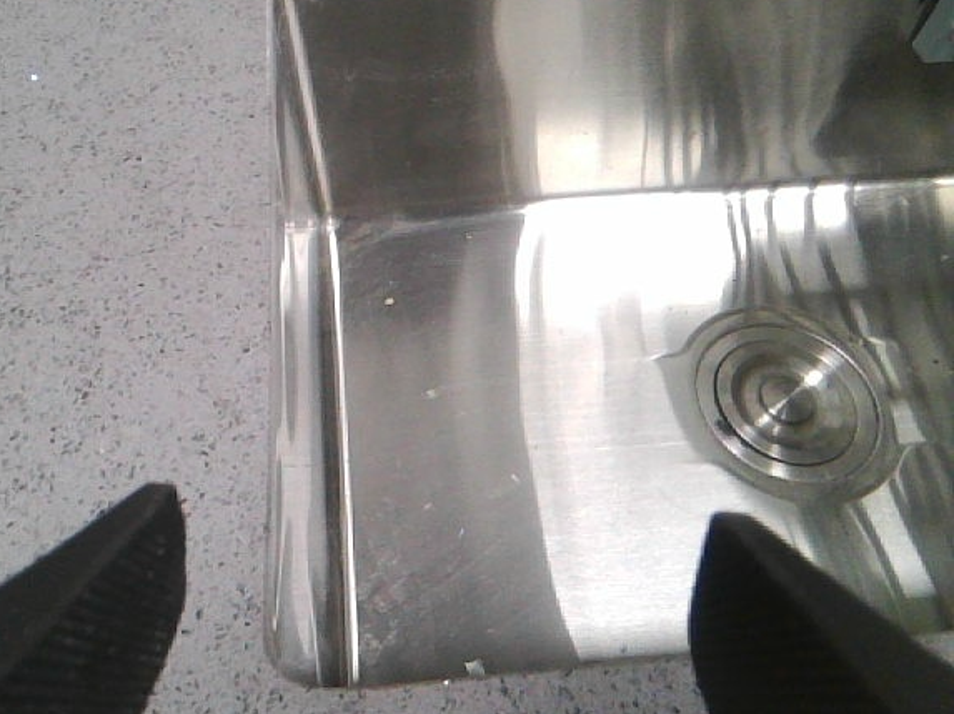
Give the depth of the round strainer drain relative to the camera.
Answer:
Its depth is about 50.7 centimeters.
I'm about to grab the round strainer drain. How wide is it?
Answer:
The round strainer drain: about 11.2 centimeters.
